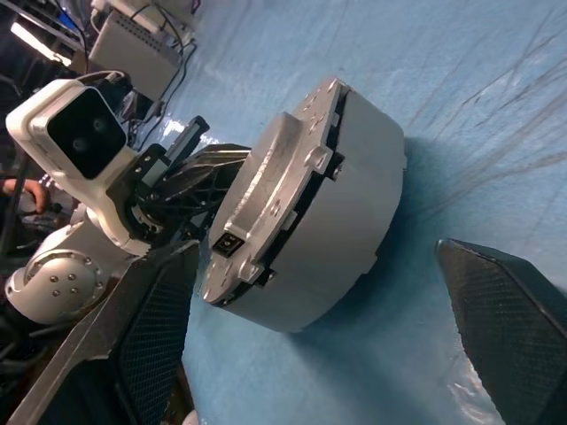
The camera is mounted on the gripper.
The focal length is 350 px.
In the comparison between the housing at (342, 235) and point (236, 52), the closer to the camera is the housing at (342, 235).
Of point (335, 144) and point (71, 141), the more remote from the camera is point (71, 141).
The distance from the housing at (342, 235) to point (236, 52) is 41 cm.
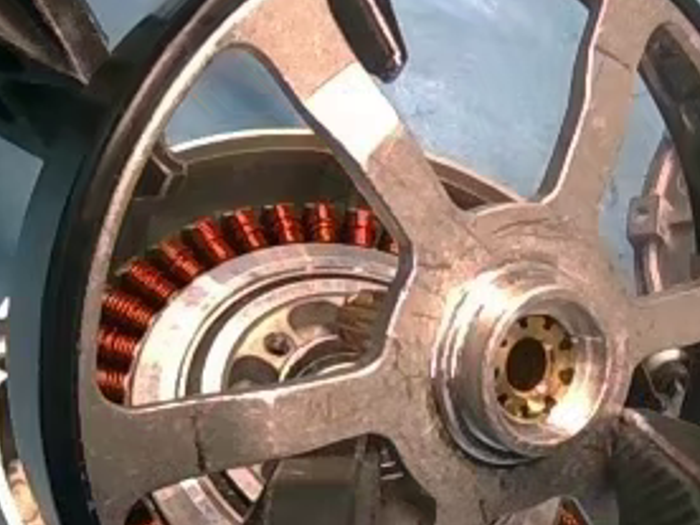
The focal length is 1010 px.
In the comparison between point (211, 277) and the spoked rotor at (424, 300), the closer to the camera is the spoked rotor at (424, 300).
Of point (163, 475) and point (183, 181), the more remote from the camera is point (183, 181).
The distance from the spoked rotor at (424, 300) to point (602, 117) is 3 cm.
